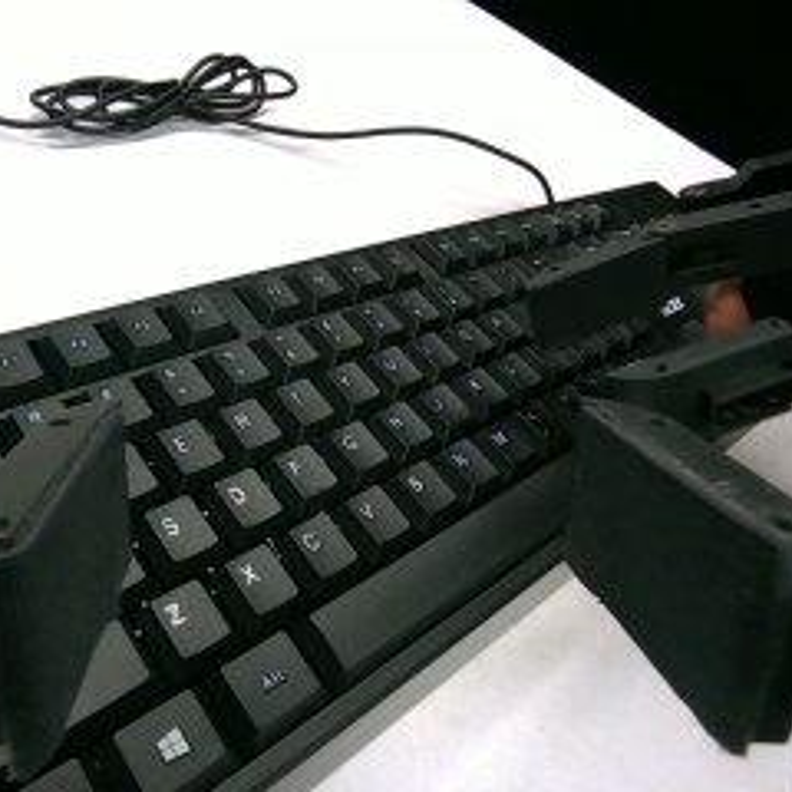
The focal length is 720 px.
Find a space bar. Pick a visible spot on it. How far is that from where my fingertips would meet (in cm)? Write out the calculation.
Where the fingertips would meet: at (354, 443), depth: about 11.4 cm
Space bar: at (384, 615), depth: about 16.6 cm
Ahead = object depth - fingertip depth = 16.6 - 11.4 = 5.2 cm
Right of the fingertips: about 1.1 cm
Down from the fingertips: about 4.3 cm
Straight-line distance = sqrt(ahead^2 + right^2 + down^2) = sqrt(5.2^2 + 1.1^2 + 4.3^2) = 6.8 cm
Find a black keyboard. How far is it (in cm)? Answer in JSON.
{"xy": [344, 394], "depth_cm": 20.7}
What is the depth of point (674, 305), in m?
0.31
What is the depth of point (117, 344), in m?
0.20
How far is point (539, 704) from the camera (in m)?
0.18
